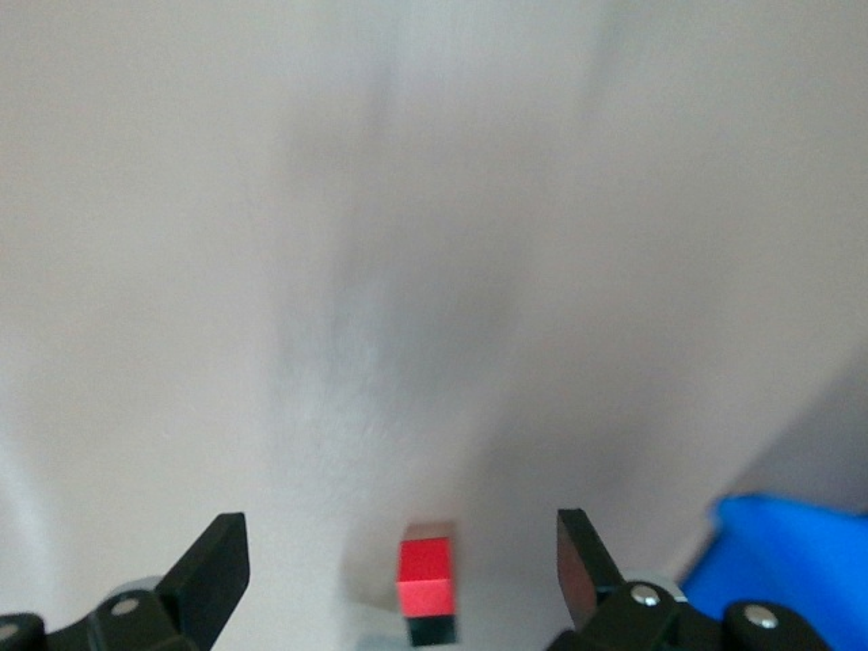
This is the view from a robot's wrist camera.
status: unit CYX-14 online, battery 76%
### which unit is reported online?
CYX-14

### how to center the jaws on the red cube at (423, 575)? left or right, up or down, how much
Answer in m.
right: 0.003 metres, then down: 0.133 metres

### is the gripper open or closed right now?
The gripper is open.

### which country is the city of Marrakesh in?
Marrakesh is in Morocco.

### Does the TCP fall short of the red cube at (423, 575) after 0.1 metres along its heading?
yes

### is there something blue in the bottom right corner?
Yes, there's a bright blue object in the bottom right corner.

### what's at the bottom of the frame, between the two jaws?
A red and black block

